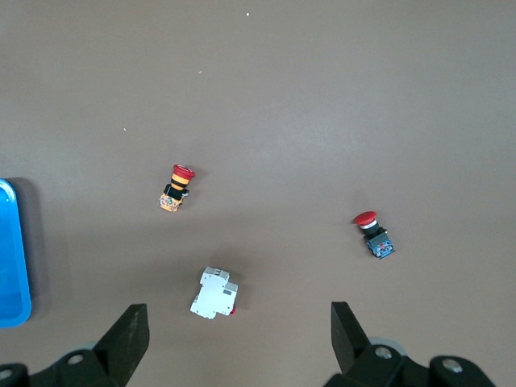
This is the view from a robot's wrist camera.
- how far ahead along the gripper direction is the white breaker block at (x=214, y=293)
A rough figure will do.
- around 35 cm
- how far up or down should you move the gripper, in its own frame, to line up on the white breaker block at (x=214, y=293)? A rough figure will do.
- 15 cm down
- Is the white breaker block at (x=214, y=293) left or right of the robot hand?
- left
